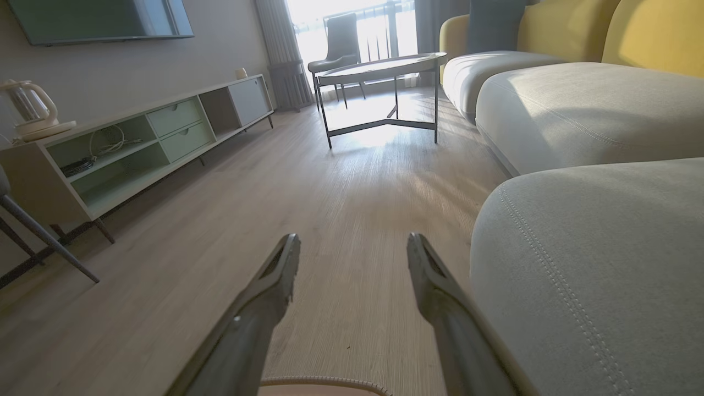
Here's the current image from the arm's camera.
pixel (232, 100) camera depth:
2.14m.
the low cabinet at (137, 143) distance from viewpoint:
1.51m.
pixel (408, 117) depth:
2.18m.
nearer of pixel (317, 172) and pixel (595, 237):
Pixel (595, 237).
pixel (168, 228) z distance from camera:
1.31m.
straight-line distance pixel (595, 237) to the low cabinet at (137, 143):
1.94m.
camera-to-pixel (130, 244) distance:
1.24m.
